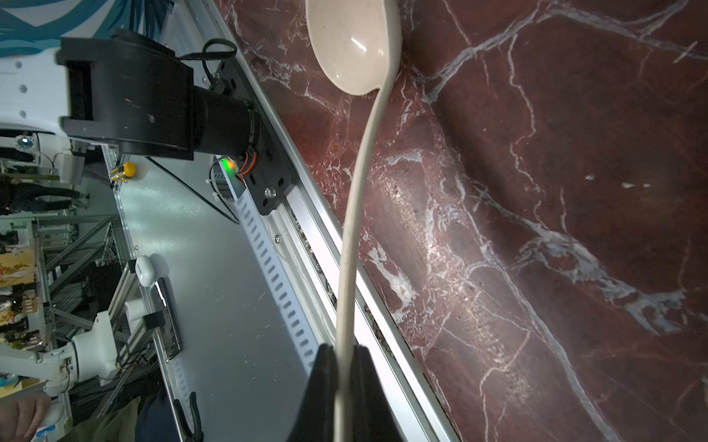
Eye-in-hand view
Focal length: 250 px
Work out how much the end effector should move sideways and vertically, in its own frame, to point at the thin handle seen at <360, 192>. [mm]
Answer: 5 right, then 47 up
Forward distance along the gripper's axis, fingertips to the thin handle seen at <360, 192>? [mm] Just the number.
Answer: 43
